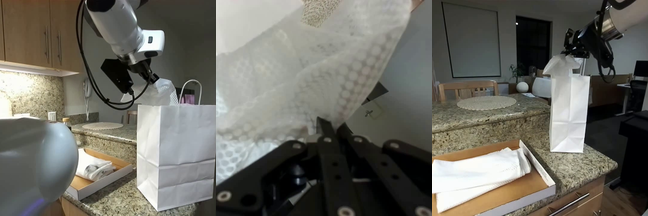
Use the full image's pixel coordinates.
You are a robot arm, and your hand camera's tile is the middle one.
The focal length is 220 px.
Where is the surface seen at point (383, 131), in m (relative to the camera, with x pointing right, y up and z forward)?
(0.951, -0.390, 3.766)

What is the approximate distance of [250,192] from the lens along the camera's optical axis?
8.4cm

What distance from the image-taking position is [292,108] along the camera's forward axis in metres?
0.167

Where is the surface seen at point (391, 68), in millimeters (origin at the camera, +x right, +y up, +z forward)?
(696, 413, 2429)

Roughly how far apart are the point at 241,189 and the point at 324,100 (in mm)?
95

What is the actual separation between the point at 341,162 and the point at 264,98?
0.295 feet

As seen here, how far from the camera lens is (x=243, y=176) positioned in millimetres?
92

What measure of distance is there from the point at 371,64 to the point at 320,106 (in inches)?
1.82

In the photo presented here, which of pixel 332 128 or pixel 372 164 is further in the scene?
pixel 332 128

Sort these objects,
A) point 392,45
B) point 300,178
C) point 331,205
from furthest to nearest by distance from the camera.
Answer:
point 392,45, point 300,178, point 331,205

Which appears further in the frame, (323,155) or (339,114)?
(339,114)

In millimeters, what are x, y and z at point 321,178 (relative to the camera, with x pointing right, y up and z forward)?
(-1, -28, 90)

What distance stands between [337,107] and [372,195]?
8.1 cm

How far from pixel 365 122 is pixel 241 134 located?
3774mm

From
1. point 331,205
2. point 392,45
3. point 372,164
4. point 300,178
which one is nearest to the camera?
point 331,205

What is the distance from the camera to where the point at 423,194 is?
0.268 feet

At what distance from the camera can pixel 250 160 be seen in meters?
0.163

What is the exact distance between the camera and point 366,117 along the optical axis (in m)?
3.804

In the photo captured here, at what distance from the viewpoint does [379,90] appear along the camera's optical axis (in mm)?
2030

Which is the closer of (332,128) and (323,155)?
(323,155)

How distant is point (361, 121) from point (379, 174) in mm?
3835

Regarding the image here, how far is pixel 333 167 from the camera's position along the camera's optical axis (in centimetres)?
9.7

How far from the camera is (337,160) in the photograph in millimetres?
102
